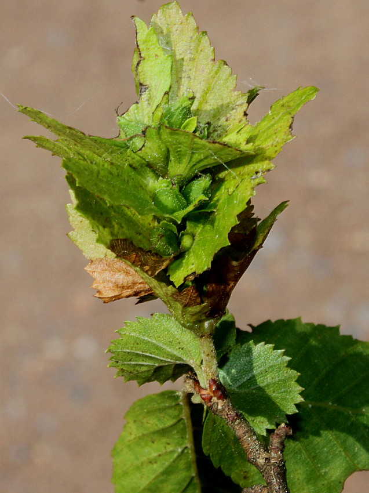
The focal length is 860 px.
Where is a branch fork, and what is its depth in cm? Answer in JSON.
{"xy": [248, 438], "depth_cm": 13.5}
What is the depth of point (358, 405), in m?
0.163
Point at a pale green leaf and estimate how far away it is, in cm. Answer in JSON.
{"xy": [149, 73], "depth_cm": 13.0}
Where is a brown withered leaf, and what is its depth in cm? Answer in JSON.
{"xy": [116, 280], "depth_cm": 13.9}
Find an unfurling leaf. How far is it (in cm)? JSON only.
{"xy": [261, 384], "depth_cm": 14.4}
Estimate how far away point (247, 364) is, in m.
0.146
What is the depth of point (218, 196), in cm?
12.5
